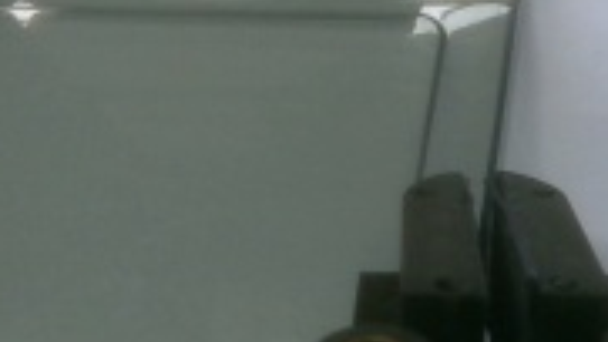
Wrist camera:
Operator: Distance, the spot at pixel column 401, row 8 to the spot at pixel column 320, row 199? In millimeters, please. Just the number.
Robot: 40
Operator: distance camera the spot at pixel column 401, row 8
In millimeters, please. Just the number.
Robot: 138
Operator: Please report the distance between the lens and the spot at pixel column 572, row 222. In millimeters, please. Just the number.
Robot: 85
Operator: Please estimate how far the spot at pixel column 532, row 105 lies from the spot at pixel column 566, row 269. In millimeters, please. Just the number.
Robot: 59
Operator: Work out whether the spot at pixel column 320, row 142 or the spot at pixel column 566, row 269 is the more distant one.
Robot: spot at pixel column 320, row 142
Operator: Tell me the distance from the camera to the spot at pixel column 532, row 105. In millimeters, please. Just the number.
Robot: 128
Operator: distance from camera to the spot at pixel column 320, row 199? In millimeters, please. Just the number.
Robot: 132
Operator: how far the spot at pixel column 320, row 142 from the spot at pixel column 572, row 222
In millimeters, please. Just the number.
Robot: 61
